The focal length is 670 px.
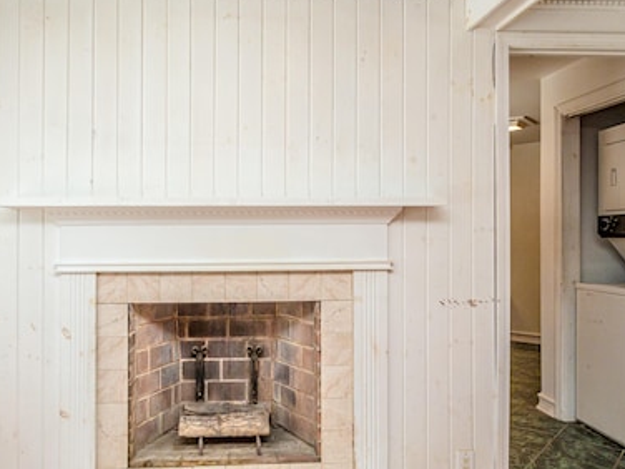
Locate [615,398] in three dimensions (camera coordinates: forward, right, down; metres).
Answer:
(3.64, 1.73, 0.93)

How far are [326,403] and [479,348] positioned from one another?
0.72 m

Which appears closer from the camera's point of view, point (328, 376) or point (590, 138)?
point (328, 376)

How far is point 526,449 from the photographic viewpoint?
358 centimetres

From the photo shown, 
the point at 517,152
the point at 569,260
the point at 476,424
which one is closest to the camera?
the point at 476,424

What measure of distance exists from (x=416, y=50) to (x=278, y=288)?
47.8 inches

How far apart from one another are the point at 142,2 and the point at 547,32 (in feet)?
5.86

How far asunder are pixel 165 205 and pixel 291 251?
557 mm

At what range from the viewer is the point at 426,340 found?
293 centimetres

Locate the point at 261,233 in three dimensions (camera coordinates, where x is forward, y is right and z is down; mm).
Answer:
(2918, -214, -3)

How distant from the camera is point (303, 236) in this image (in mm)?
2925

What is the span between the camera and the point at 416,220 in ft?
9.61

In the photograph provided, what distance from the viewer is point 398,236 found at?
2.94 meters

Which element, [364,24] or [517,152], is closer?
[364,24]

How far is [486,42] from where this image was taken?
2937 mm

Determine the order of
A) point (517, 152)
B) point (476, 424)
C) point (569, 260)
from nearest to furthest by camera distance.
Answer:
point (476, 424), point (569, 260), point (517, 152)

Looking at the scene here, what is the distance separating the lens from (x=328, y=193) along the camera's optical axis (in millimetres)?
2939

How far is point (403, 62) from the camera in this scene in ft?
9.63

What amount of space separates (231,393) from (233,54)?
1.62 metres

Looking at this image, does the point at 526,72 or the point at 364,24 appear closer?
the point at 364,24

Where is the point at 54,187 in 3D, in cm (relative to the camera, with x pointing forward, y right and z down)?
(296, -109, -20)

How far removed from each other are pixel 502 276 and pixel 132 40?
75.0 inches

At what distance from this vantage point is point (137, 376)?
3.05 m
